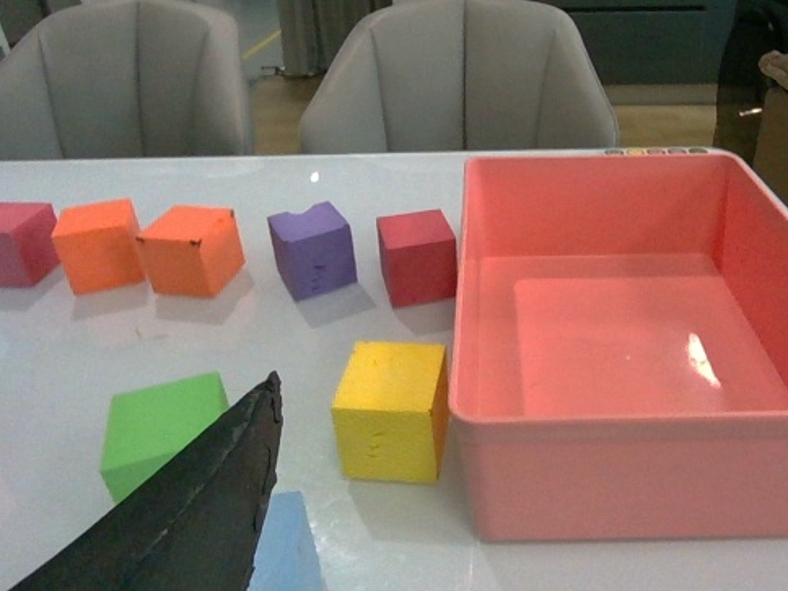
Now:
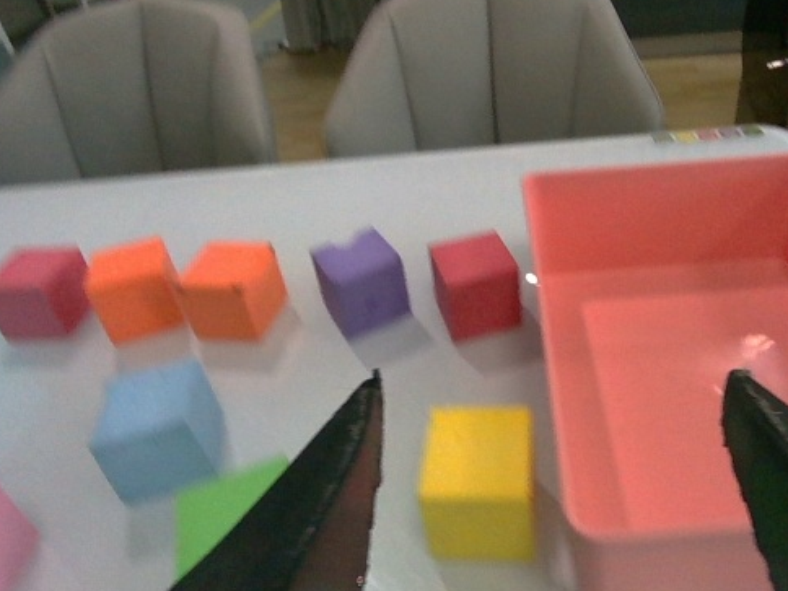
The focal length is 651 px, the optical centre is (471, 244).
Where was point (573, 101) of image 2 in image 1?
[538, 119]
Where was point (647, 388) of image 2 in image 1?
[563, 351]
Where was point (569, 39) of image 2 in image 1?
[537, 61]
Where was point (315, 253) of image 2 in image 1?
[271, 218]
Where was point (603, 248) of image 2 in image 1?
[539, 233]
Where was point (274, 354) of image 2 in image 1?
[224, 308]
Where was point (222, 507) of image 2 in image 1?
[151, 406]
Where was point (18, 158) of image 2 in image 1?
[4, 138]
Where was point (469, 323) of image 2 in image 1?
[408, 288]
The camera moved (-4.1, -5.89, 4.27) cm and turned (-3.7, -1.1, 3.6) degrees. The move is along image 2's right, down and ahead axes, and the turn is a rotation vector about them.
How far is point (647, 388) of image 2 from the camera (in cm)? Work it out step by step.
Match in image 1: (563, 351)
Lens distortion: small
Without the rotation = (563, 351) rotated by (3.7, 1.1, -3.6) degrees = (580, 302)
Parallax in y = 302 - 388 = -86 px
Pixels from centre = 302 - 244 = 58 px
Depth = (focal length * move down - pixels from centre * move ahead) / parallax = (651 * (-5.89) - 58 * 4.27) / (-86) = (-3834.39 - 247.66) / (-86) = -4082.05 / (-86) = 47.5 cm
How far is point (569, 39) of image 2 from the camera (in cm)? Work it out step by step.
Match in image 1: (537, 61)
Lens distortion: small
Without the rotation = (537, 61) rotated by (3.7, 1.1, -3.6) degrees = (538, 10)
Parallax in x = 538 - 569 = -31 px
Pixels from centre = 538 - 471 = 67 px
Depth = (focal length * move right - pixels from centre * move ahead) / parallax = (651 * (-4.1) - 67 * 4.27) / (-31) = (-2669.1 - 286.09) / (-31) = -2955.19 / (-31) = 95.3 cm
